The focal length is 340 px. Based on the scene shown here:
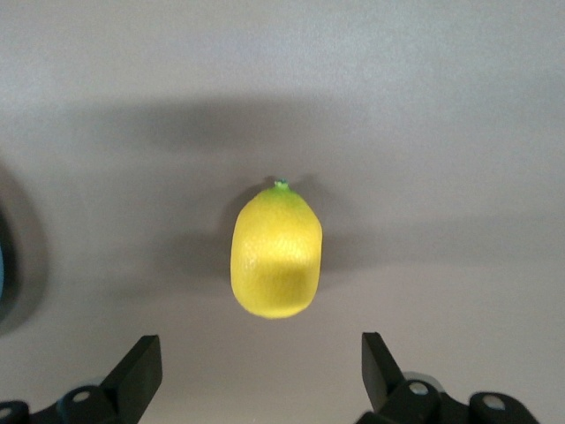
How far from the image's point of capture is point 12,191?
247 mm

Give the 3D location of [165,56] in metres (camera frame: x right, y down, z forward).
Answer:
(-0.075, -0.099, 0.214)

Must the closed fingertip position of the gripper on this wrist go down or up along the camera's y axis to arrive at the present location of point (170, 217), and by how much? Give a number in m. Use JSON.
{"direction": "up", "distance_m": 0.057}

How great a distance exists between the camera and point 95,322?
283 millimetres

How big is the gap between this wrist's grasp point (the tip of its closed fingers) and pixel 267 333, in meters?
0.12

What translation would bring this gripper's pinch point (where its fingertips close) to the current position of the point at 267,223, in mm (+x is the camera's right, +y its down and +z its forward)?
(1, -54, 33)

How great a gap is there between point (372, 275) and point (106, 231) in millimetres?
204

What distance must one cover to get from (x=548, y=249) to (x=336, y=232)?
0.16 meters

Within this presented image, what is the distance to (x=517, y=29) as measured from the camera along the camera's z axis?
0.20 metres

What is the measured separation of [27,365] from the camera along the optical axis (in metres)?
0.30

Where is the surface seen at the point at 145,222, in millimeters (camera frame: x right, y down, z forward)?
(-103, 6, 252)

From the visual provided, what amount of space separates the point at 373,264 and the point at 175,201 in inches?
6.07

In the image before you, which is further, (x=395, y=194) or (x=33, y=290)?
(x=33, y=290)

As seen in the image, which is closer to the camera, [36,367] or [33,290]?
[33,290]

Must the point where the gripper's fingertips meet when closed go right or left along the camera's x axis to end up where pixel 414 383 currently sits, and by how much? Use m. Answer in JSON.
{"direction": "right", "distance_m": 0.051}

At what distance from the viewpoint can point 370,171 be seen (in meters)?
0.23

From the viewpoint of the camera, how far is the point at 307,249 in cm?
19.7

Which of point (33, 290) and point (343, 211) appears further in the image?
point (33, 290)

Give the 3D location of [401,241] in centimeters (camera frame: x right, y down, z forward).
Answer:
(8.6, 2.1, 25.1)

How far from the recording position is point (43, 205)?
0.25 m

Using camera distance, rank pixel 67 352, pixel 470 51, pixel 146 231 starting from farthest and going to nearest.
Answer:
pixel 67 352 > pixel 146 231 > pixel 470 51

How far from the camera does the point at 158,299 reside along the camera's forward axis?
0.27m

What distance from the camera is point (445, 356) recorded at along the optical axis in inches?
11.21

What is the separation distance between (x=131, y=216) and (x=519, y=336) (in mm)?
321

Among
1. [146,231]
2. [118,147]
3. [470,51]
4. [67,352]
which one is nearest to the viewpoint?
[470,51]

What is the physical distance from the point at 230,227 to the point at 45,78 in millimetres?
156

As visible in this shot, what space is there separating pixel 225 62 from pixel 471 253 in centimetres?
22.0
